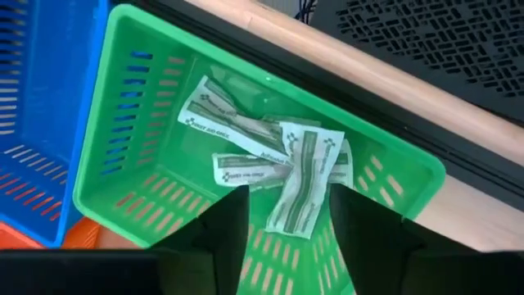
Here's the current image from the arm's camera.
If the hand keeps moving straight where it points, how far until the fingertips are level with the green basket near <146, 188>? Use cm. I'd say 5.8 centimetres.
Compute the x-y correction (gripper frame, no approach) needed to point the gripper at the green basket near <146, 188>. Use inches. Shift 3.4 inches left and 1.2 inches down.
